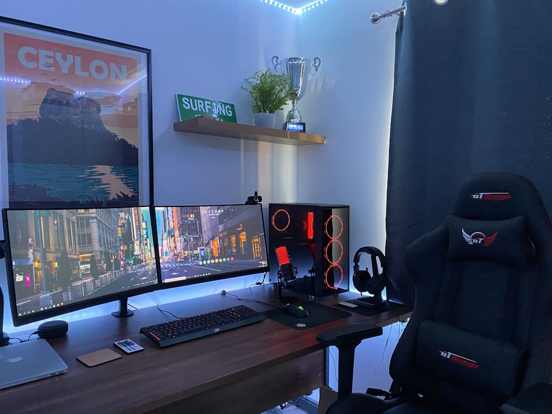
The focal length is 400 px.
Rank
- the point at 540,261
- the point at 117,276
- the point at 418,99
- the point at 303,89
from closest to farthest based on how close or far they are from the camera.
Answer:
the point at 540,261
the point at 117,276
the point at 418,99
the point at 303,89

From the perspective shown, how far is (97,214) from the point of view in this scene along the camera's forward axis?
1446mm

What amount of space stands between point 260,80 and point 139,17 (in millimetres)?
654

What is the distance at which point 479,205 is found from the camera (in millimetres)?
1291

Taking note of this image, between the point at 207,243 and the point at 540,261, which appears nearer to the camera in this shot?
the point at 540,261

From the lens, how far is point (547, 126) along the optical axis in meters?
1.42

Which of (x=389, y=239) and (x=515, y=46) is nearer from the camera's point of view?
(x=515, y=46)

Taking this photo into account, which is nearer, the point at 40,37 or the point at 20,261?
the point at 20,261

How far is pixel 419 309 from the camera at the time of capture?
1422mm

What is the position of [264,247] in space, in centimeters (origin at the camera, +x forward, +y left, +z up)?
(199, 6, -20)

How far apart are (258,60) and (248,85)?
0.18 m

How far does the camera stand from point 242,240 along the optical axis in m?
1.92

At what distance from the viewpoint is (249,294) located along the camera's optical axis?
200 cm

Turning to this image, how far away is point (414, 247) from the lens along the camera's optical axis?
4.69 feet

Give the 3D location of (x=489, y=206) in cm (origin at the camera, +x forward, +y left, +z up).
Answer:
(127, -68, 0)

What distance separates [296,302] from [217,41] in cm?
140

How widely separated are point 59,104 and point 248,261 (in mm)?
1048

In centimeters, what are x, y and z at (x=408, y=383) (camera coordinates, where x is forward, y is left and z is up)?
(139, -46, -62)

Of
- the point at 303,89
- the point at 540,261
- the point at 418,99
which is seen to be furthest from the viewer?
the point at 303,89

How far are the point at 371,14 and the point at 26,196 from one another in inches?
71.8

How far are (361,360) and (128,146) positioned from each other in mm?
1630

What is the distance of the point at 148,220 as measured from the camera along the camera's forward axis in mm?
1619

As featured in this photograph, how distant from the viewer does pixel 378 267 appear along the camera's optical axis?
6.68ft
